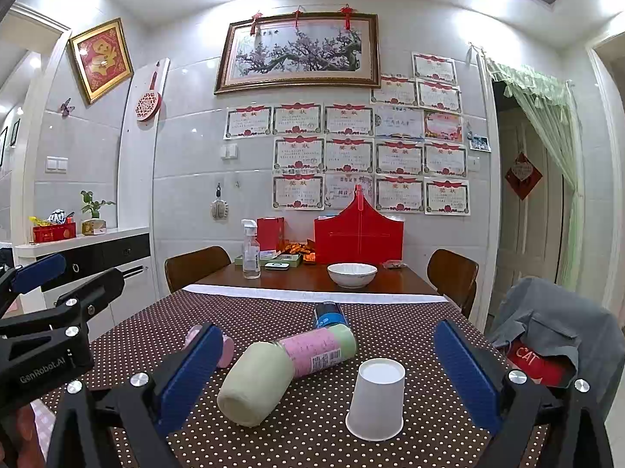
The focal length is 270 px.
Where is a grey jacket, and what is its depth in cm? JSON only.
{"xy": [551, 313], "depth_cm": 51.2}
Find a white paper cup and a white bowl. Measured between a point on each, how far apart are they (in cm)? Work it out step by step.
White paper cup: at (375, 412), depth ≈ 25.3 cm
White bowl: at (352, 276), depth ≈ 83.9 cm
Offset across the image ≈ 9.7 cm
Depth offset = 83.9 - 25.3 = 58.6 cm
Distance = √(offset across the image² + depth offset²) = √(9.7² + 58.6²) = 59.4 cm
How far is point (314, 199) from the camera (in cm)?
140.7
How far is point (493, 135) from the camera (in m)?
1.297
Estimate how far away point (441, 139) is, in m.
1.324
